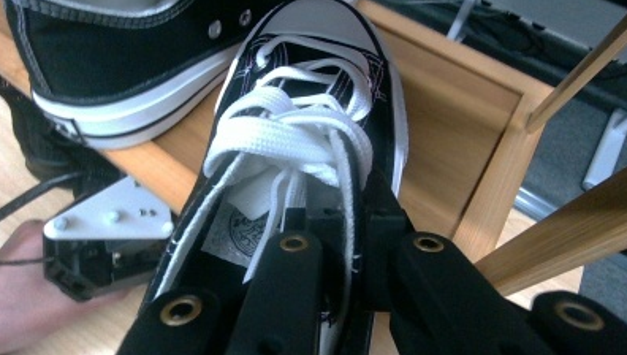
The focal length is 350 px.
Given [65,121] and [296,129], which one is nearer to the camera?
[296,129]

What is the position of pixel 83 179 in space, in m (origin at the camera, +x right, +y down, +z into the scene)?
(-0.190, 0.002, 0.278)

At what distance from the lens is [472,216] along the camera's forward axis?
0.183 m

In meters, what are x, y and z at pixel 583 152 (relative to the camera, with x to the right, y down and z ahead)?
(1.055, -0.096, 1.356)

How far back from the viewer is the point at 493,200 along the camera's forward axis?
0.620ft

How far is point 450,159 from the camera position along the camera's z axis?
20.6cm

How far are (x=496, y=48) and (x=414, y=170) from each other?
1.779 m

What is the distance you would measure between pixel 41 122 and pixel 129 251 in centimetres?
16.4

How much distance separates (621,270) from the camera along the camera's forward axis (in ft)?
3.530

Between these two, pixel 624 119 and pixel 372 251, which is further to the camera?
pixel 624 119

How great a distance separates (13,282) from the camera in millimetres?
233

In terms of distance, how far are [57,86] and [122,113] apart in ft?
0.089

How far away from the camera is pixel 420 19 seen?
1.623m

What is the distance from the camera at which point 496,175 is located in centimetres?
19.9

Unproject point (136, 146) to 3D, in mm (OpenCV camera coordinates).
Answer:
(-94, -16, 180)

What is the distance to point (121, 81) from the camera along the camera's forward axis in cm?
15.5

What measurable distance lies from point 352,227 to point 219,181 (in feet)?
0.120

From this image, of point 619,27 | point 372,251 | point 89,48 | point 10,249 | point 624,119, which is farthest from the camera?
point 624,119

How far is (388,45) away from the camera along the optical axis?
0.851ft

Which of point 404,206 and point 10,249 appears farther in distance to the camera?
point 10,249

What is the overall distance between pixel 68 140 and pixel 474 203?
276 mm

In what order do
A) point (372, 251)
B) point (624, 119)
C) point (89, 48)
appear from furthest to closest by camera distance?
1. point (624, 119)
2. point (89, 48)
3. point (372, 251)

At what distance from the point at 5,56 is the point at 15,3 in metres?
0.119
